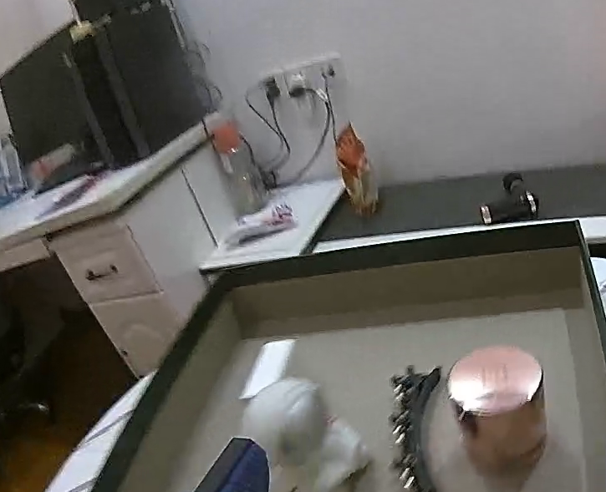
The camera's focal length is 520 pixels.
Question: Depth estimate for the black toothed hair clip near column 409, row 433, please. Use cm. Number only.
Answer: 26.5

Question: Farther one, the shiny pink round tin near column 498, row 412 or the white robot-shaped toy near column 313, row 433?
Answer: white robot-shaped toy

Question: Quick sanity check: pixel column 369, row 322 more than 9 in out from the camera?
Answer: yes

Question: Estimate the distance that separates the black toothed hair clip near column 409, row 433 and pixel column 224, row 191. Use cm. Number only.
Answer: 124.0

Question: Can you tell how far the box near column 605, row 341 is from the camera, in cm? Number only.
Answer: 21.7

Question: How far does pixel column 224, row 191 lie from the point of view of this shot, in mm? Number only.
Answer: 1445

